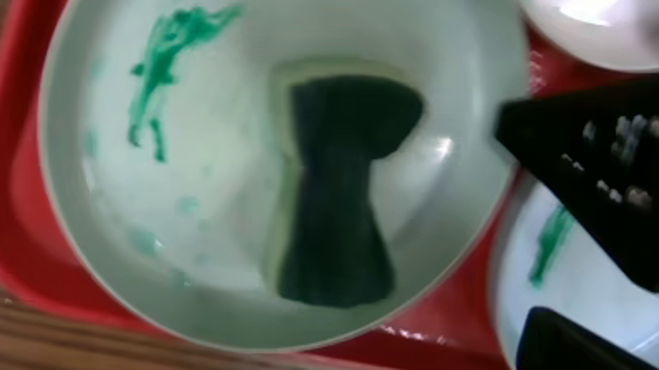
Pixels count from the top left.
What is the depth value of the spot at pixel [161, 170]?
Somewhere near 20.2 cm.

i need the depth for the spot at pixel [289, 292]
20.4 cm, roughly.

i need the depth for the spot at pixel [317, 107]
The camera is 18.3 cm from the spot at pixel [317, 107].

